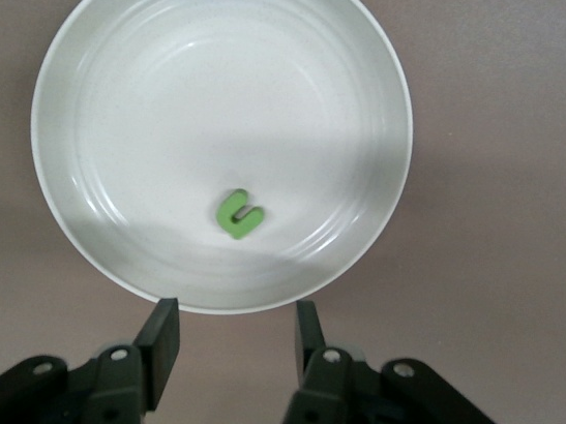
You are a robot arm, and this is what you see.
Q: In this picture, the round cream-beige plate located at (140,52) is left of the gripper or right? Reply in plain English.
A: Relative to the end effector, the round cream-beige plate falls on the left.
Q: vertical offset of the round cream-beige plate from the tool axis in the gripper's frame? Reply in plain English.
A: In the gripper frame, the round cream-beige plate's up/down displacement from the approach line is 11.9 cm up.
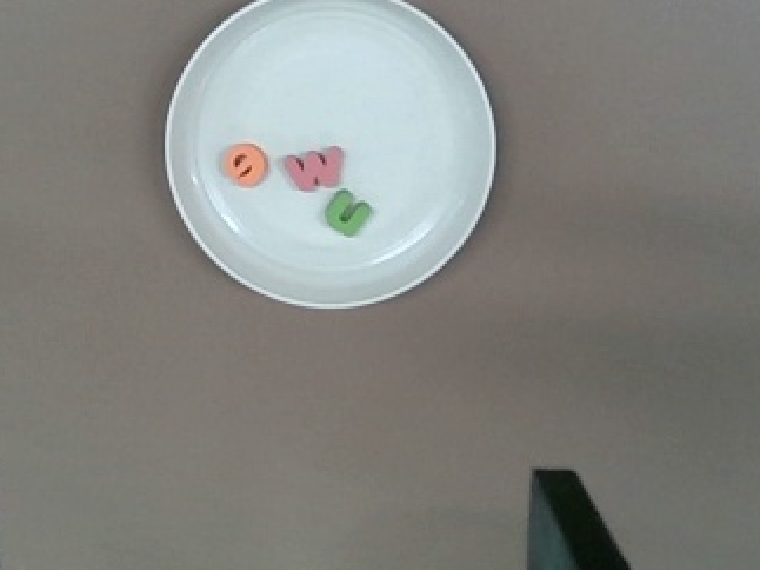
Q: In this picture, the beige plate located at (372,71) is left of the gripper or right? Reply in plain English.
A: Relative to the end effector, the beige plate falls on the right.
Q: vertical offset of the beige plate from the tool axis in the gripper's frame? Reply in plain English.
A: In the gripper frame, the beige plate's up/down displacement from the approach line is 6.5 cm up.
